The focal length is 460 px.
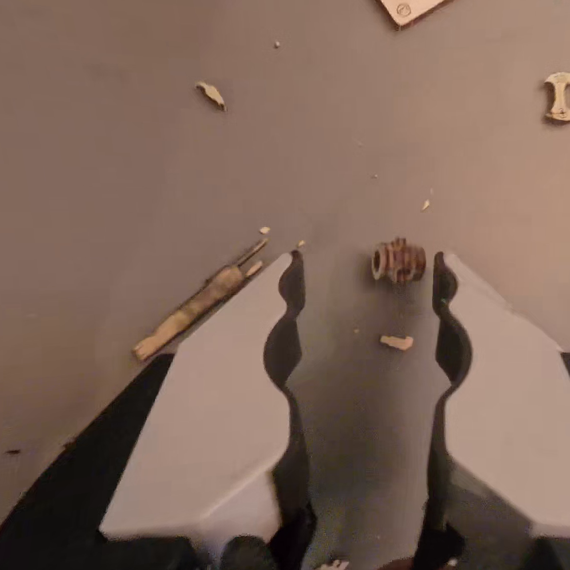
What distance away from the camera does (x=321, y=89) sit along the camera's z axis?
0.547ft

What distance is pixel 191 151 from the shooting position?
6.70 inches

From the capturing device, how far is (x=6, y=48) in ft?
0.594

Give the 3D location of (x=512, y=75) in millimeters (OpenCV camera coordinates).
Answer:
(84, -77, 158)

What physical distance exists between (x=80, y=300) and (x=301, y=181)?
0.084 m

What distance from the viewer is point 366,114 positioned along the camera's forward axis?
164 mm

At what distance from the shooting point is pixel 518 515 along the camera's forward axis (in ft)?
0.189

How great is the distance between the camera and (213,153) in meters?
0.169

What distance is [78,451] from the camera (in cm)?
7.8

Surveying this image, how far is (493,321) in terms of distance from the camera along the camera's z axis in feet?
0.309

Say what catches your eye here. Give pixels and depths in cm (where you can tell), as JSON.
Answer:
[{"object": "table", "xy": [118, 107], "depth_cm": 17.5}, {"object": "wooden stick", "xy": [201, 307]}]

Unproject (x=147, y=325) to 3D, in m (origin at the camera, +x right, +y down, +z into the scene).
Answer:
(-0.044, 0.014, 0.166)
